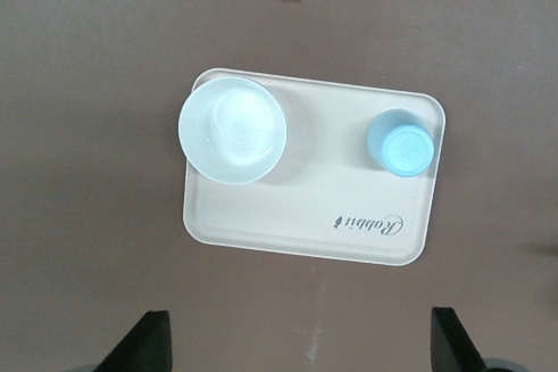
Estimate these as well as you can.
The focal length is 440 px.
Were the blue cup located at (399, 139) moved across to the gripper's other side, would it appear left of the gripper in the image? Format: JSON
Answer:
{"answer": "yes"}
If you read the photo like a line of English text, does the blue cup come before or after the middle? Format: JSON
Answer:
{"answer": "after"}
